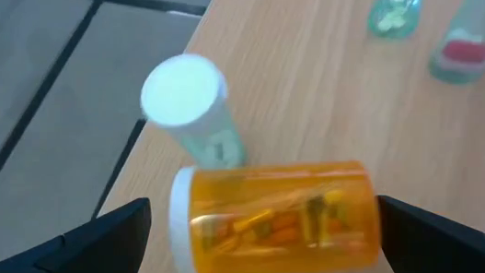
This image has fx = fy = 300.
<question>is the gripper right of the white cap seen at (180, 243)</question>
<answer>yep</answer>
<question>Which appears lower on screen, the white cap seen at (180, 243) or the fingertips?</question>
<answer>the white cap seen at (180, 243)</answer>
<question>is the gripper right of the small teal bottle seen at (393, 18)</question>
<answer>nope</answer>
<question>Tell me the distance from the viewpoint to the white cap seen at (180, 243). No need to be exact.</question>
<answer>98 mm</answer>
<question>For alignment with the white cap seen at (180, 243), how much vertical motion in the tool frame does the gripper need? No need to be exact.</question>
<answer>4 mm down</answer>
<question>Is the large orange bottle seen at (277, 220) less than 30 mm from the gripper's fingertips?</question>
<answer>yep</answer>
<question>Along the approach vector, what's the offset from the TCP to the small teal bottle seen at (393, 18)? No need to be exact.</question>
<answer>71 mm</answer>
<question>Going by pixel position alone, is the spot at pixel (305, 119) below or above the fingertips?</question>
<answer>above</answer>
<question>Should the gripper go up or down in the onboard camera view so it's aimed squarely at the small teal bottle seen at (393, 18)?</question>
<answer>up</answer>
